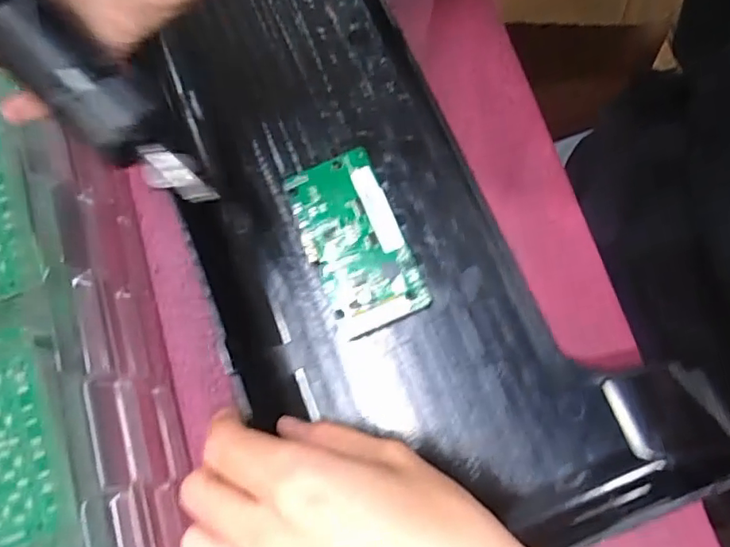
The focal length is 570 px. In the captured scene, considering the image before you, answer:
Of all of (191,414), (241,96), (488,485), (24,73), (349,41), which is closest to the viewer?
(24,73)

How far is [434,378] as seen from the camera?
10.88 inches

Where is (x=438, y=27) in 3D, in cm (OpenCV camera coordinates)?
(4.4, -14.4, 32.7)

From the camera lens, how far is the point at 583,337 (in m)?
0.270

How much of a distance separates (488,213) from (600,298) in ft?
0.232

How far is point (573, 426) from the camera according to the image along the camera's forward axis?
25.9cm

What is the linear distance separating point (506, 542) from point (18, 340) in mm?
234

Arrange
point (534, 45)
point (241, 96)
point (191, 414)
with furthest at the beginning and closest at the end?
point (534, 45) > point (241, 96) > point (191, 414)

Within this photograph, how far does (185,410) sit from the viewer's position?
0.995 ft

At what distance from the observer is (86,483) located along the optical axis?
262 mm

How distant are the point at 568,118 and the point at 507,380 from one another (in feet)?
2.428

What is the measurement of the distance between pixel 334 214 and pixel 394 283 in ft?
0.163

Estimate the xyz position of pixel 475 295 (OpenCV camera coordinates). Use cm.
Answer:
(5.6, 1.1, 28.2)

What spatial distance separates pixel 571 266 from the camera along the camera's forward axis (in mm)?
279

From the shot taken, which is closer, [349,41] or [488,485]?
[488,485]

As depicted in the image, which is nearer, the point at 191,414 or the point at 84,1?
the point at 84,1

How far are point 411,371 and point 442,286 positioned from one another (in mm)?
45

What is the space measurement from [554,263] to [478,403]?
80mm

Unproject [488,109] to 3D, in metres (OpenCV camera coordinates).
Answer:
(0.069, -0.092, 0.313)

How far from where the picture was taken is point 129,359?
28.9 centimetres

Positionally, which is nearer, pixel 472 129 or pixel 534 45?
pixel 472 129

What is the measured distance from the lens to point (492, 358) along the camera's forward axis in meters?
0.275

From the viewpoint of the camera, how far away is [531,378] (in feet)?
0.887
